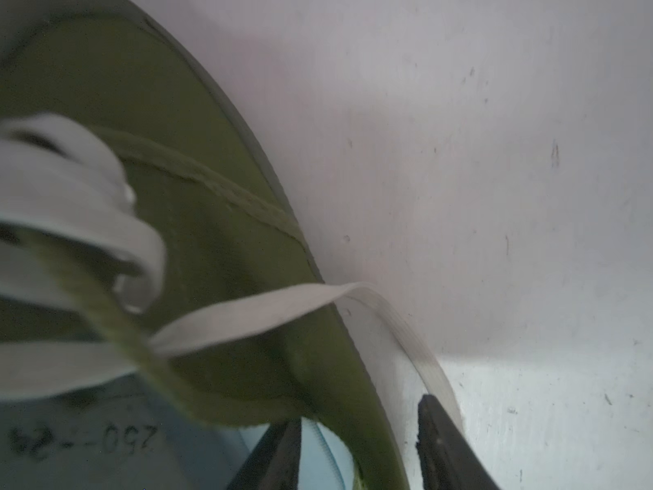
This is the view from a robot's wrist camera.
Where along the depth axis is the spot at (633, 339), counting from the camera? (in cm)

12 cm.

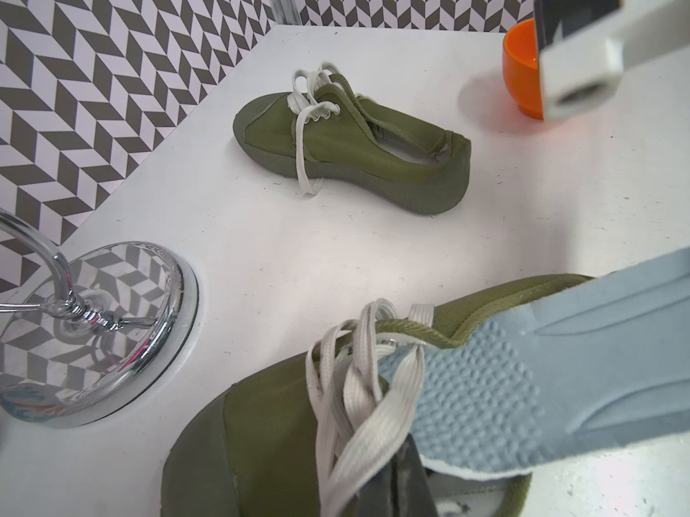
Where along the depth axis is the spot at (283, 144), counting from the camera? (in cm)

30 cm.

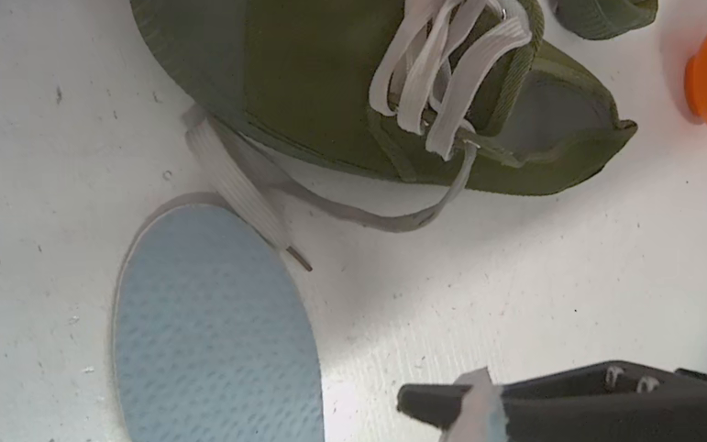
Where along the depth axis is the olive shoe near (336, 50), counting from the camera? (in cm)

23 cm.

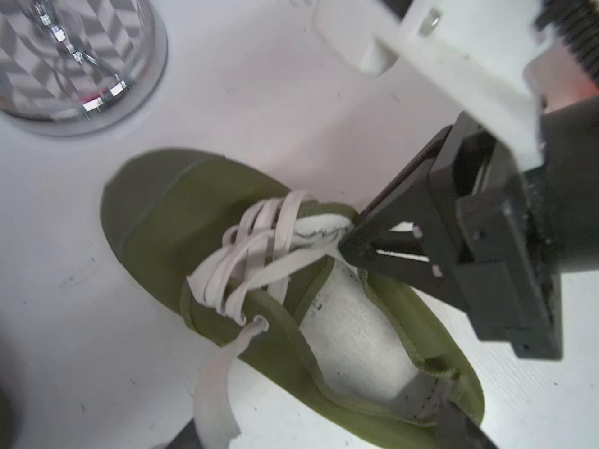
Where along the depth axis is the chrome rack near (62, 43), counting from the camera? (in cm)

24 cm.

